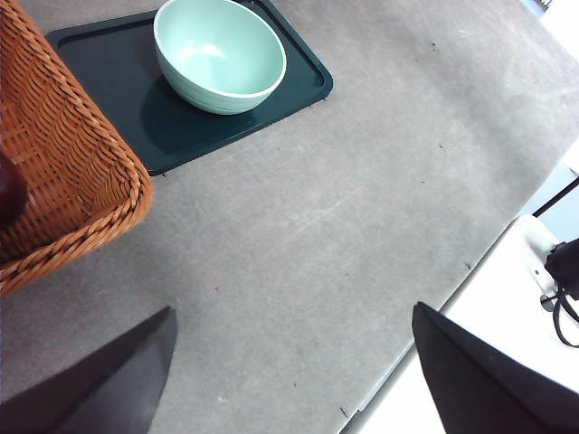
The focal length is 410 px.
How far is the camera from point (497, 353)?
9.0cm

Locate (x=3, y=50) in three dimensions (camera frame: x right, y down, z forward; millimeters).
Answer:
(-221, -126, 308)

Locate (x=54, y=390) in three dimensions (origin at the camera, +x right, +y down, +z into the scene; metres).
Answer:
(-0.046, 0.033, 0.079)

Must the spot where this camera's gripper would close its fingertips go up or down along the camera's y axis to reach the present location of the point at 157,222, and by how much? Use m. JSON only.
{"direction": "up", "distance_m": 0.025}

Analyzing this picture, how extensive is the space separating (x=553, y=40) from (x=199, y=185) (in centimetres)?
79.8

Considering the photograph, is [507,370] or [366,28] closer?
[507,370]

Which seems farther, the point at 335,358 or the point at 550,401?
the point at 335,358

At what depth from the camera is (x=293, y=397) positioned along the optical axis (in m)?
0.32

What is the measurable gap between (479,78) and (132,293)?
0.58 meters

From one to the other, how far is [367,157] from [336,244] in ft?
0.40

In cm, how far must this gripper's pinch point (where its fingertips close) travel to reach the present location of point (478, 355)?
5.1

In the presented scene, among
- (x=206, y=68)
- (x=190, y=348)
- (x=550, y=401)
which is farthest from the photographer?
(x=206, y=68)

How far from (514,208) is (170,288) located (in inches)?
17.12

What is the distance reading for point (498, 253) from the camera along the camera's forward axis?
0.48 metres

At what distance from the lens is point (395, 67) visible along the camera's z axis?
1.835 feet

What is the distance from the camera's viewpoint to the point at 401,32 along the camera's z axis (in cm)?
60.2

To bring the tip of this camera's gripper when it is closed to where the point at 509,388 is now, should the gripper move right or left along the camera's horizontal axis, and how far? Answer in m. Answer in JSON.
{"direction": "right", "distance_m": 0.039}

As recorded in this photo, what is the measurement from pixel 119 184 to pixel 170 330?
0.20 metres

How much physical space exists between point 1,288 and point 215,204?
0.17m

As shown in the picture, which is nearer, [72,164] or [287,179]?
[72,164]

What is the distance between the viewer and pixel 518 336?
17.14 inches

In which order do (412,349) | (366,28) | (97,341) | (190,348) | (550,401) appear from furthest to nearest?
1. (366,28)
2. (412,349)
3. (190,348)
4. (97,341)
5. (550,401)

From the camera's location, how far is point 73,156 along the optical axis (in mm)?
302

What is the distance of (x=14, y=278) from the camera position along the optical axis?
0.746 feet

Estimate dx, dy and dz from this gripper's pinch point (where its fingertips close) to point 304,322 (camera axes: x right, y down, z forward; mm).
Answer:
(6, 60, 227)

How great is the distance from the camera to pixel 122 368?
9.1cm

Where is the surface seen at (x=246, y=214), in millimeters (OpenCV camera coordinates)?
(-45, -3, 372)
